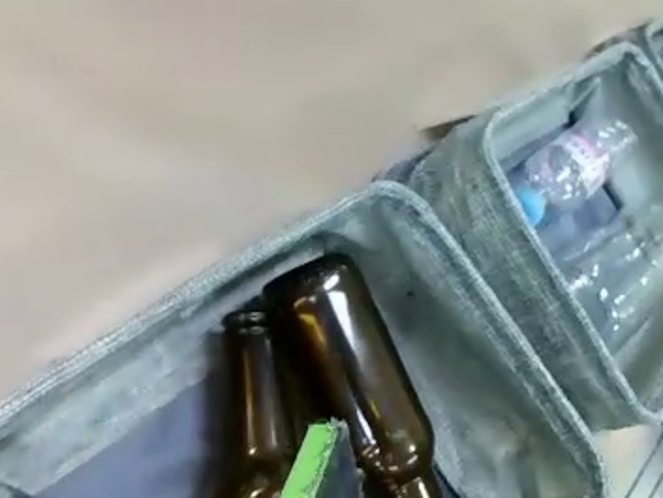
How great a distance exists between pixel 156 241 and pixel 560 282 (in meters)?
0.228

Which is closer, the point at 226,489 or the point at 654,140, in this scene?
the point at 226,489

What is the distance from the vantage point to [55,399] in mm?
252

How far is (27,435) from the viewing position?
0.905ft

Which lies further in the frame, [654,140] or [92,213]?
[654,140]

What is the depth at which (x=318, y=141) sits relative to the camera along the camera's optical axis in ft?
1.486

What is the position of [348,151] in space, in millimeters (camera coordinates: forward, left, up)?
(463, -11, 67)

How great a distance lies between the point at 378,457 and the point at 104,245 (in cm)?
18.0

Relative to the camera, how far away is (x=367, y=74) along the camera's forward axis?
0.503 metres

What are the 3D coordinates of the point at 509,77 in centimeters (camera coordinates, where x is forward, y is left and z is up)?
(59.5, -16.1, 15.7)

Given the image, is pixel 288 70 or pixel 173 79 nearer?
pixel 173 79

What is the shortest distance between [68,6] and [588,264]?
439 millimetres

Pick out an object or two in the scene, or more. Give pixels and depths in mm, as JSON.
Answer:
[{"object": "brown bottles", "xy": [361, 361], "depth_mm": 334}]

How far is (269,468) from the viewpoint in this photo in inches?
11.77

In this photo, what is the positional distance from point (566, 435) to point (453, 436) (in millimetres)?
68

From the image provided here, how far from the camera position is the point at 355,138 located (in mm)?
471

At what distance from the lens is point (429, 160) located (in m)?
0.427

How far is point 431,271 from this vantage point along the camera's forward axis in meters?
0.371
